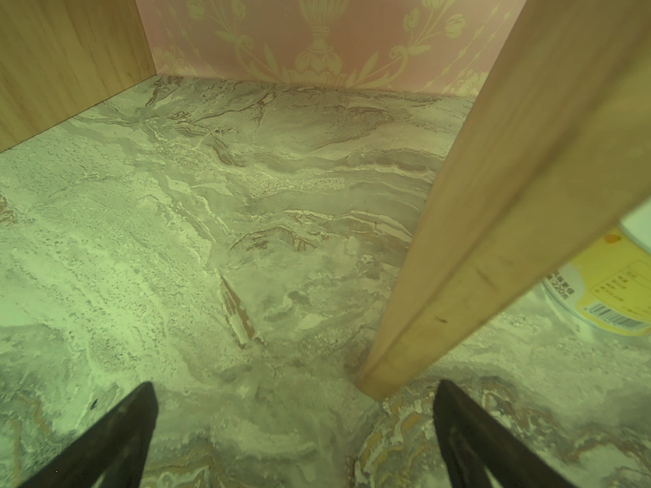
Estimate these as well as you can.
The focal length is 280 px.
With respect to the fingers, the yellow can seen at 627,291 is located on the right.
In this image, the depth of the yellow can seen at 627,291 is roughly 17 centimeters.
